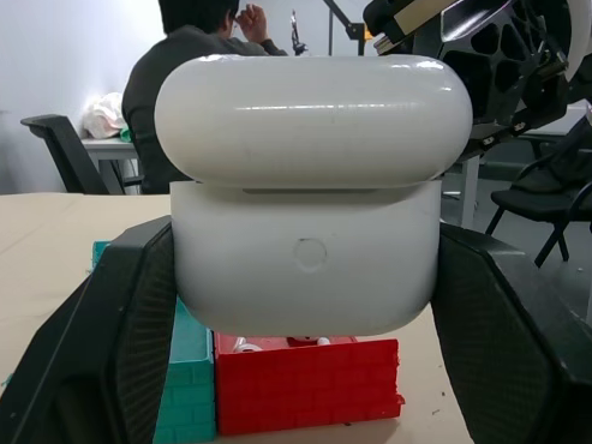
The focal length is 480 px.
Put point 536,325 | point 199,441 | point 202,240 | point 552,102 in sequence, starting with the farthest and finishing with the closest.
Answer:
point 199,441 → point 552,102 → point 202,240 → point 536,325

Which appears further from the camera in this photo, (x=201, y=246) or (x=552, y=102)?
(x=552, y=102)

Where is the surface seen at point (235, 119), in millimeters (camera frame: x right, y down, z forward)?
(-10, -16, 74)

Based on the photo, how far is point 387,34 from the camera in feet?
0.38

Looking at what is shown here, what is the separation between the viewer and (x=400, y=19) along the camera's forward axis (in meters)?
0.11

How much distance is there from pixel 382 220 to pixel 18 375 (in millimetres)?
60

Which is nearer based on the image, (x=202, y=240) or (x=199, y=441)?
(x=202, y=240)

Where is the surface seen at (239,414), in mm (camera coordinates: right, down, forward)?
(-23, 78, 193)

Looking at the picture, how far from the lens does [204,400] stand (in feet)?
0.61

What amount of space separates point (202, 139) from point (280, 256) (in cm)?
2.4

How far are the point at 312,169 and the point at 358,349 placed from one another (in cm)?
13.7

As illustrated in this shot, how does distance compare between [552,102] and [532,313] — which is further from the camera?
[552,102]

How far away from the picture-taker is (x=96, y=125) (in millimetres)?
1388

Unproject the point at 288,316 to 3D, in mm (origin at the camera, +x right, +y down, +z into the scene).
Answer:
(-2, 17, 87)

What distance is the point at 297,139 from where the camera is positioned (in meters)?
0.07

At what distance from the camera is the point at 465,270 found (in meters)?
0.08

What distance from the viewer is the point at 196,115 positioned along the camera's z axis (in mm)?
75

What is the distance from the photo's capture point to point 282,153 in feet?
0.24

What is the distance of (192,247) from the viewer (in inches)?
3.38

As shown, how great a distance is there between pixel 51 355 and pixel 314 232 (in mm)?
45

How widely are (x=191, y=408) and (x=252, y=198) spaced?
13.4 cm

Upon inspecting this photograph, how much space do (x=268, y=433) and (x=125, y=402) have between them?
149mm

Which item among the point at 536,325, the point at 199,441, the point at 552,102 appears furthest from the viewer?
the point at 199,441
